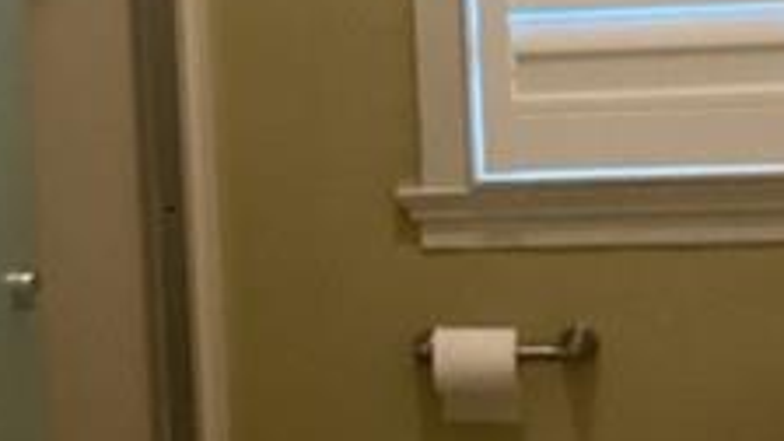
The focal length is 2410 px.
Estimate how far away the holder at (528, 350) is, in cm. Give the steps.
Edges: (414, 349), (599, 343)
Real span ~ 24.4 cm
Apparent span = sqrt((599 - 414)**2 + (349 - 343)**2) = 185 px
Distance from the camera = focal length * real span / apparent span = 2410 * 24.4 / 185 = 317.9 cm
